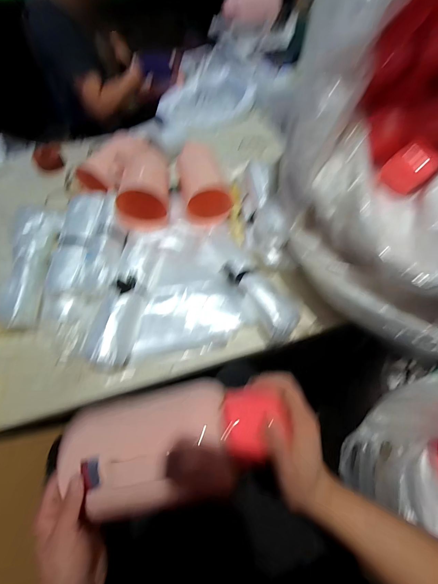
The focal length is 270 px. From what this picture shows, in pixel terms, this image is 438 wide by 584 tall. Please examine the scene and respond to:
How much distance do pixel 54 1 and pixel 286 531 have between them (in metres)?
1.585

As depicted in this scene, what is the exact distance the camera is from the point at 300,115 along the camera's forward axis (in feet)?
1.586

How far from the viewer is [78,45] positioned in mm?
1030

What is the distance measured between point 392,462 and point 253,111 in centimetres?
116.0

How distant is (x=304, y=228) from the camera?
581 mm

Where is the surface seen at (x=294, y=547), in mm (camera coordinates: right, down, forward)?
(110, 374, 393)

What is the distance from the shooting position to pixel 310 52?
1.432 ft

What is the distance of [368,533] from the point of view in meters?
0.280

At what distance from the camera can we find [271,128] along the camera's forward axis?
100.4 cm

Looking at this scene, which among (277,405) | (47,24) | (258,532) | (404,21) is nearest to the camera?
(277,405)

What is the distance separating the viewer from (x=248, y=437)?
11.63 inches

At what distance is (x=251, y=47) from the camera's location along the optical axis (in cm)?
112.6

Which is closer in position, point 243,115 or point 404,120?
point 404,120

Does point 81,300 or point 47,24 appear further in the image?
point 47,24

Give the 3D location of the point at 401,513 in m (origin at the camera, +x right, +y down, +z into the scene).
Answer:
(0.269, 0.327, 0.402)

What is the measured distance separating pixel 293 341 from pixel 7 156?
1.048 meters

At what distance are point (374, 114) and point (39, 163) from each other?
0.900 m

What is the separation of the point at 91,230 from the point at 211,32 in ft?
3.909

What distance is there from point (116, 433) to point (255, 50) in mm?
1428

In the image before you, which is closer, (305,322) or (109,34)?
(305,322)

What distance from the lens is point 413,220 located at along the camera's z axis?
20.95 inches

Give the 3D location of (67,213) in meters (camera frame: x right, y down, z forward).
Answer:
(-0.383, -0.197, 0.685)

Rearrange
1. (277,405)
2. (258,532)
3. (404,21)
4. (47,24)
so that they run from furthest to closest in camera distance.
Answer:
(47,24) > (404,21) > (258,532) > (277,405)
